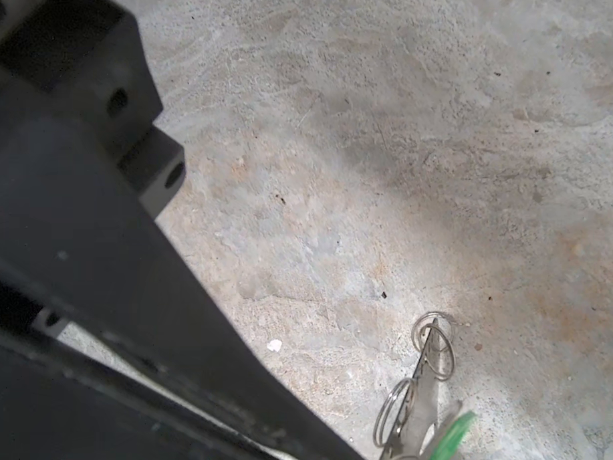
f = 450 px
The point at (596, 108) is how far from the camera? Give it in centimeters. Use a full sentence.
Judging by eye, the point at (596, 108) is 22.5 cm from the camera.
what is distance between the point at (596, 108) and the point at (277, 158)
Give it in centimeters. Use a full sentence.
The point at (596, 108) and the point at (277, 158) are 18.9 cm apart.
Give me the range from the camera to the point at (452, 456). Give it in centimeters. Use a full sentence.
Looking through the camera, the point at (452, 456) is about 20.9 cm away.
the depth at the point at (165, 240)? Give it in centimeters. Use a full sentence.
The point at (165, 240) lies at roughly 6.8 cm from the camera.
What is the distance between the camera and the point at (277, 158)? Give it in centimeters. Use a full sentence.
The range from the camera to the point at (277, 158) is 30.2 cm.
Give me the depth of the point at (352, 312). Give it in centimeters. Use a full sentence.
Seen from the camera, the point at (352, 312) lies at a depth of 25.3 cm.
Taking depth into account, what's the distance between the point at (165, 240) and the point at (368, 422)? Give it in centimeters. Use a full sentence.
Going straight from the point at (165, 240) to the point at (368, 422) covers 19.8 cm.
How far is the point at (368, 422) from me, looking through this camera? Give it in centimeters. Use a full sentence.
In this image, the depth of the point at (368, 422) is roughly 23.3 cm.
